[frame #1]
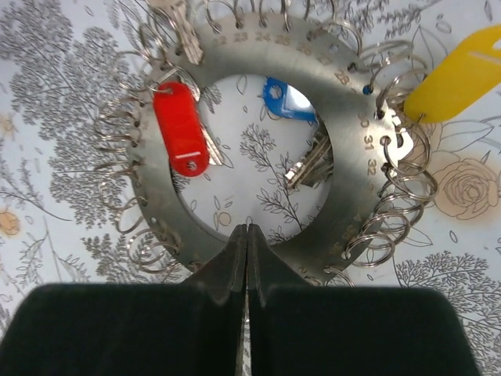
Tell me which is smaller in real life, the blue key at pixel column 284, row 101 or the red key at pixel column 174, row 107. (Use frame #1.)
the blue key
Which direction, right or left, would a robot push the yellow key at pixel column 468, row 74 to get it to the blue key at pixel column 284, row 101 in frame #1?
left
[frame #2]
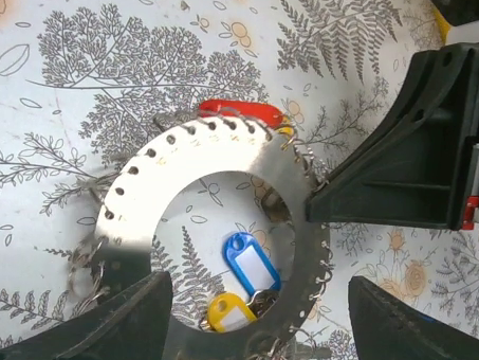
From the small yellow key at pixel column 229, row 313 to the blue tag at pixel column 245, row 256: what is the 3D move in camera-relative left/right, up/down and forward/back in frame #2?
right: 8 mm, up: 31 mm, forward: 15 mm
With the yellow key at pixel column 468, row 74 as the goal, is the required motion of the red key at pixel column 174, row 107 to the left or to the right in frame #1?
right
